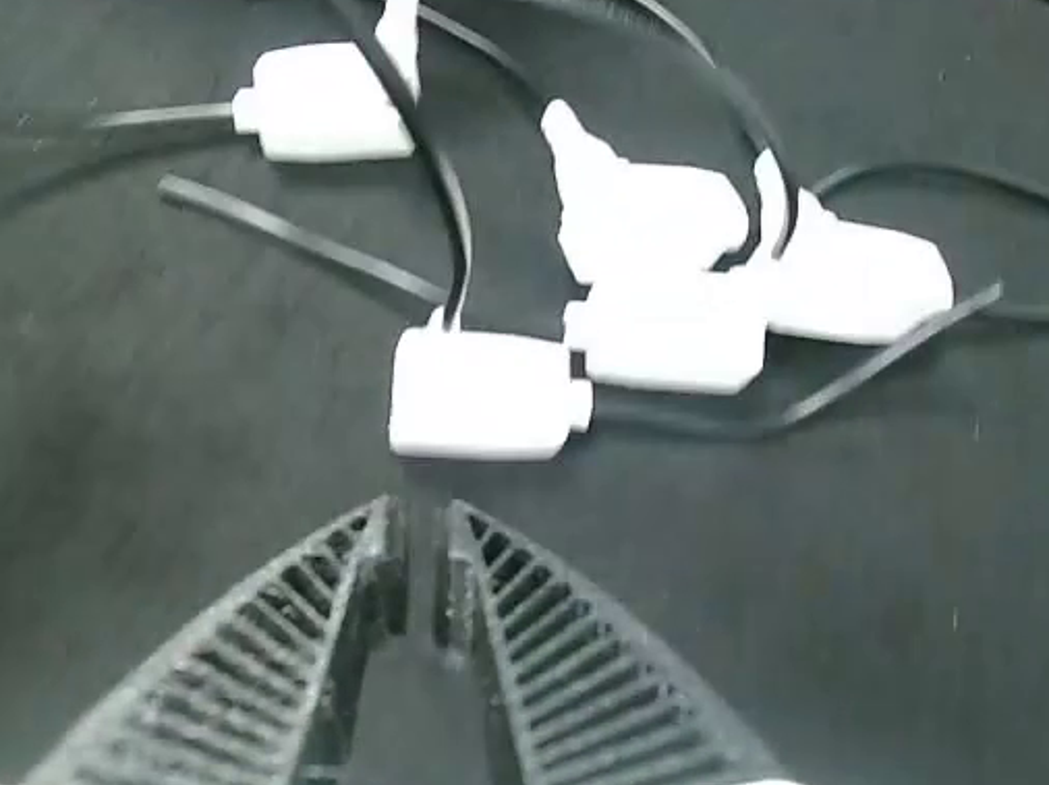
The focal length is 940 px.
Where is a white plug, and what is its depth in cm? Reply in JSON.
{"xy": [633, 218], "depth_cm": 27.7}
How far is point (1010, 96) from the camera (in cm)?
31.9
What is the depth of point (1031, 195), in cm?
30.7
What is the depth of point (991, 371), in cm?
28.8
